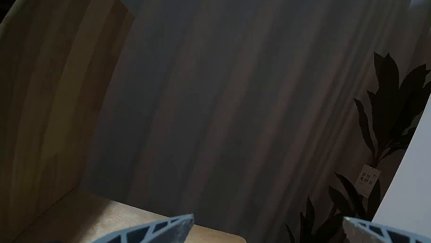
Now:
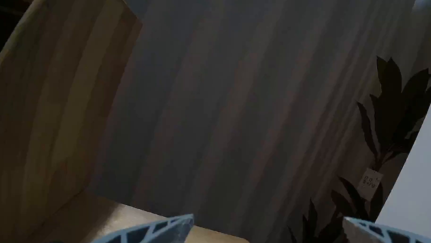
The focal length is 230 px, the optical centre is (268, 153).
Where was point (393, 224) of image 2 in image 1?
[393, 224]
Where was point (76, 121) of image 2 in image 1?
[67, 116]
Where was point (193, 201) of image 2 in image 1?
[189, 199]
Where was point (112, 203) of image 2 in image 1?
[105, 200]
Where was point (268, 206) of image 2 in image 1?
[265, 204]
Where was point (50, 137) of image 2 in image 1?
[40, 132]
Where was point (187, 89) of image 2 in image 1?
[182, 86]
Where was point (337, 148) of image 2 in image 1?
[334, 145]
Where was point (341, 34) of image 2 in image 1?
[337, 30]
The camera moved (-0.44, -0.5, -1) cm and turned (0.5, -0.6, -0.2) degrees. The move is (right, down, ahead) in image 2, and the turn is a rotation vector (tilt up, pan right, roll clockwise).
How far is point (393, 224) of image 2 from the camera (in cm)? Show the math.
Same point in image 1: (393, 224)
Lens distortion: too large to triangulate
Depth by eye ≈ 49.8 cm
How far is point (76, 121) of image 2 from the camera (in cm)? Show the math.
Same point in image 1: (67, 116)
Lens distortion: too large to triangulate
Depth by eye ≈ 34.4 cm
